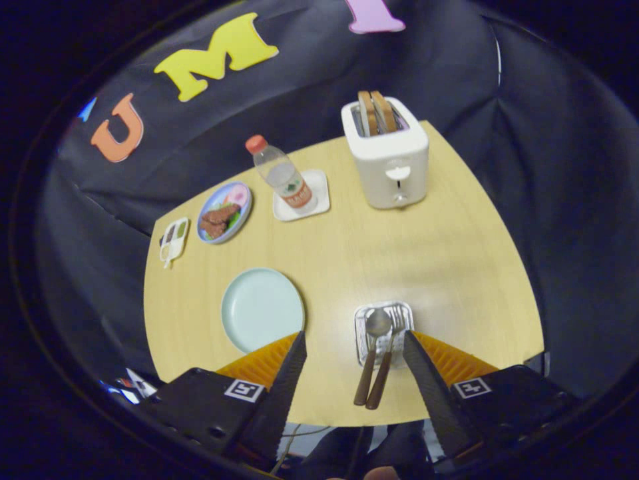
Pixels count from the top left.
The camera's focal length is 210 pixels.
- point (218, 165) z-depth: 684 millimetres
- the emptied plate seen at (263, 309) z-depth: 398 millimetres
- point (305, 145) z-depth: 666 millimetres
